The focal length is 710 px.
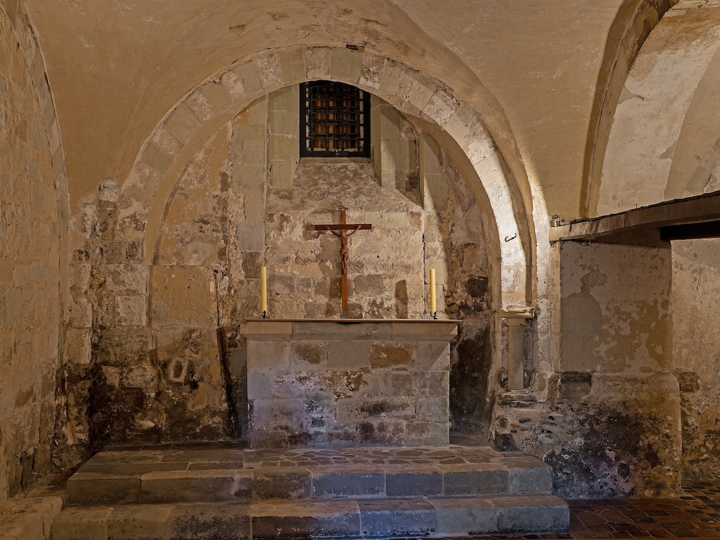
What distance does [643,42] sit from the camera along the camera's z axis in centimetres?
443

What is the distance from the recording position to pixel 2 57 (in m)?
4.19

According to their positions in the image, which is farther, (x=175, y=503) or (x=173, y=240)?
(x=173, y=240)

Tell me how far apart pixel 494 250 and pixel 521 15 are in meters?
2.17

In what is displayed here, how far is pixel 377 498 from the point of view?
4833 mm

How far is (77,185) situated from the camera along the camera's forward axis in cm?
548

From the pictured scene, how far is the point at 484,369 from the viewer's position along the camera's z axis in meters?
6.46

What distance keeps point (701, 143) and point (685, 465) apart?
8.86 ft

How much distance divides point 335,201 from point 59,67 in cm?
270

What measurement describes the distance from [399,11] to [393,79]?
1.18 m

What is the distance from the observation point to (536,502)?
4.73 meters

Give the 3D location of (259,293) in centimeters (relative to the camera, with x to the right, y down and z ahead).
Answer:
(-91, 21, 640)

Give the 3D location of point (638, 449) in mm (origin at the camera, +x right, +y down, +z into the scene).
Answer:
(2083, 1347, 5298)

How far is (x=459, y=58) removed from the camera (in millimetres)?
5059

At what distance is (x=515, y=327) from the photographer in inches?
229

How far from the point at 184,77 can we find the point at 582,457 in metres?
4.22

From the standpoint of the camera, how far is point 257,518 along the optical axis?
14.6ft

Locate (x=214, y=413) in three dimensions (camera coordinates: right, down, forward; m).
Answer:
(-1.26, 1.24, 6.09)

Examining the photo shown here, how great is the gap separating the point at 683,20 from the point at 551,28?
794 millimetres

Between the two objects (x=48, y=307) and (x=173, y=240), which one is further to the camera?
(x=173, y=240)

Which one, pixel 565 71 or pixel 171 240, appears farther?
pixel 171 240
